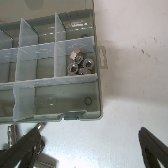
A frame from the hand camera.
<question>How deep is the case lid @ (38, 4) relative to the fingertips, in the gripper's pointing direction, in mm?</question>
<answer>286 millimeters ahead.</answer>
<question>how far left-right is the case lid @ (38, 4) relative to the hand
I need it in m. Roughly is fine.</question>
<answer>Roughly 0.14 meters to the left.</answer>
